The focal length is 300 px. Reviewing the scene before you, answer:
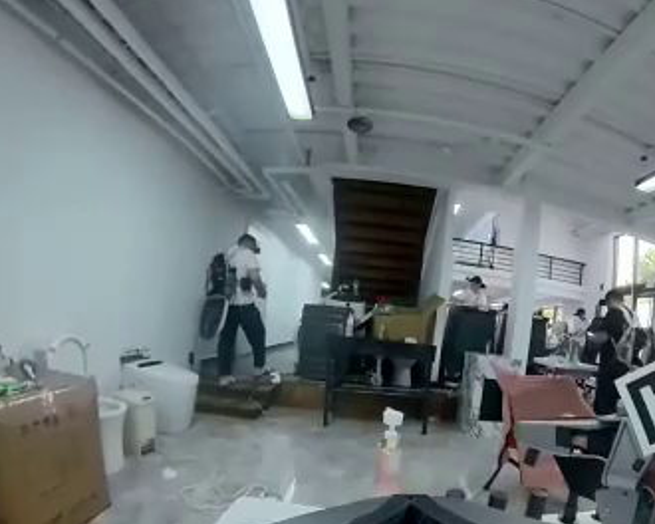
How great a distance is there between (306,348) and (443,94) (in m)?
2.83

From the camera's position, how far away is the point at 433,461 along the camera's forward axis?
181.6cm

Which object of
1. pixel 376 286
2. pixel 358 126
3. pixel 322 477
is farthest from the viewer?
pixel 376 286

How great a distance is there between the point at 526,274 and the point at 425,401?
1884 mm

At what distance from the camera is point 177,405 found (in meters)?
2.20

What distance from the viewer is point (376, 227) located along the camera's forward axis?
4.47m

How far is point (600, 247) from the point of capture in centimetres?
514.4

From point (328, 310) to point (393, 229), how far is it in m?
1.83

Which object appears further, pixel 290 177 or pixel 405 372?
pixel 290 177

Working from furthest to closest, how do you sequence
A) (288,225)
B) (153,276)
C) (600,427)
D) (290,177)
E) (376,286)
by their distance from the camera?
(288,225) > (376,286) > (290,177) > (153,276) > (600,427)

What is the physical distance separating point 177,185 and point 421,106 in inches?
97.62

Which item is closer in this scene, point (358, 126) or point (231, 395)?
point (358, 126)

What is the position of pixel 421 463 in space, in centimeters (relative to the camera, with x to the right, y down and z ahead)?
(64.4, 147.1, 178.7)

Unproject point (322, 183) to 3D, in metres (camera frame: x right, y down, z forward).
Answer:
(-0.078, -1.017, 4.046)

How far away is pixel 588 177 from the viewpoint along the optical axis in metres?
2.66

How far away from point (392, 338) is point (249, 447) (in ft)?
5.81

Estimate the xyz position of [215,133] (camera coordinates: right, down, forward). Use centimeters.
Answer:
(-106.3, -121.2, 289.1)

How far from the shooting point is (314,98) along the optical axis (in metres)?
2.75

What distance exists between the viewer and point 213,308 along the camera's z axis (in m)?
3.25

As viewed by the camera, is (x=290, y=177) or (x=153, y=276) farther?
(x=290, y=177)

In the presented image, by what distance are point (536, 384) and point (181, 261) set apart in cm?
343.8

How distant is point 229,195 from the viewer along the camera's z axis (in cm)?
425.2

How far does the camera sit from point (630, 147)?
195.9 centimetres
